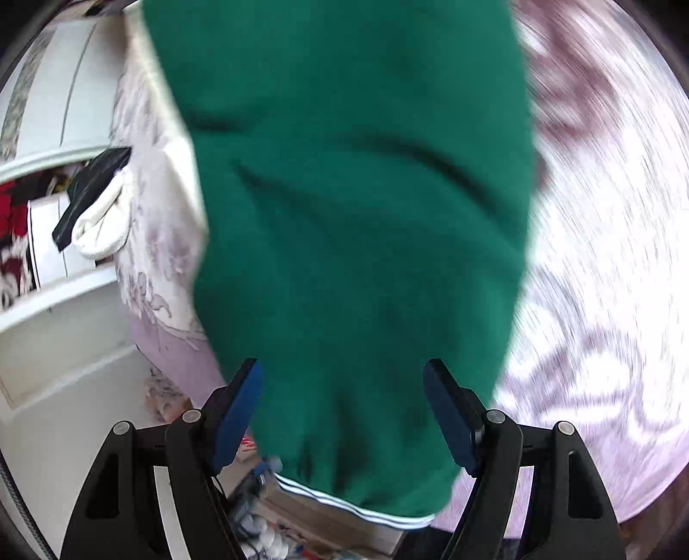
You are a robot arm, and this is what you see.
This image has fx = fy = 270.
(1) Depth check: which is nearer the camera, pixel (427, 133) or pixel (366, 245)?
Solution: pixel (427, 133)
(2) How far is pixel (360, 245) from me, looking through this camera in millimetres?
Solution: 193
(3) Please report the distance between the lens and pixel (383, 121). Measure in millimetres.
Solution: 152
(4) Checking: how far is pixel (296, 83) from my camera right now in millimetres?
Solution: 169
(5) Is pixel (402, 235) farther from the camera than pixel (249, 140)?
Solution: no
